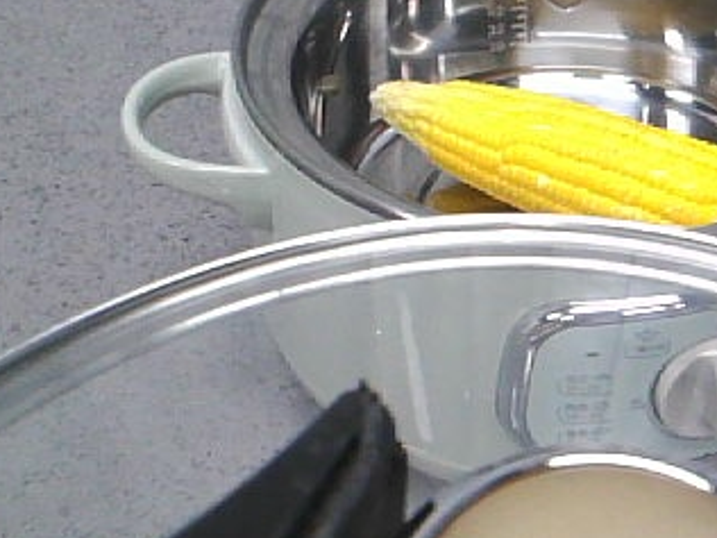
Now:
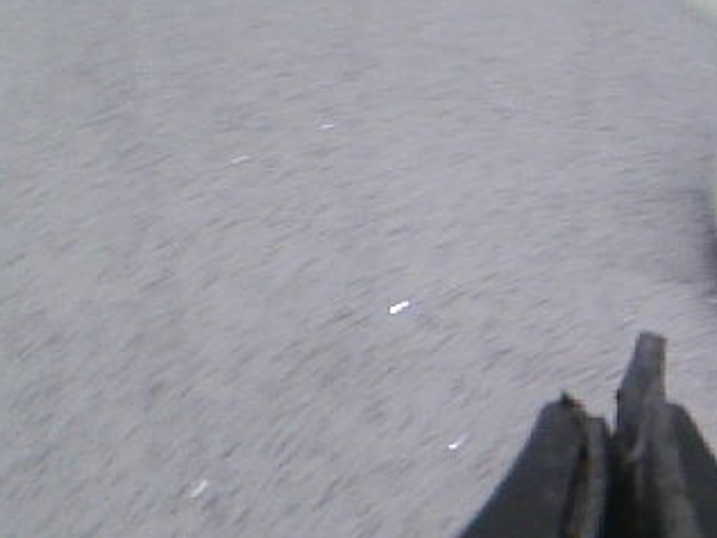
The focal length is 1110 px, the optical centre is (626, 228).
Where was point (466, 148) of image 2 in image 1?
[6, 256]
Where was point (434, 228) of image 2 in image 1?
out of view
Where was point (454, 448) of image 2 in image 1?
out of view
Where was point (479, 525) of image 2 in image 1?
on the gripper
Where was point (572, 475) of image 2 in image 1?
on the gripper
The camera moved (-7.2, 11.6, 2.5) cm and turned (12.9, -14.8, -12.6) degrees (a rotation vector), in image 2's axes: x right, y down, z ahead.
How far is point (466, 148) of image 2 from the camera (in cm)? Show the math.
Same point in image 1: (6, 256)
Lens distortion: small
With the camera's turn undone = (6, 256) rotated by (-12.9, 14.8, 12.6) degrees = (315, 398)
Disparity in y = 398 - 148 = 250 px
Pixels from centre = 398 - 228 = 170 px
Depth = (focal length × move down - pixels from centre × move ahead) / disparity = (1110 × 11.6 - 170 × 2.5) / 250 = (12876 - 425) / 250 = 12451 / 250 = 49.8 cm
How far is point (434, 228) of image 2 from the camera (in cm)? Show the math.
Same point in image 1: out of view, so can't triangulate
Estimated depth ≈ 43.3 cm
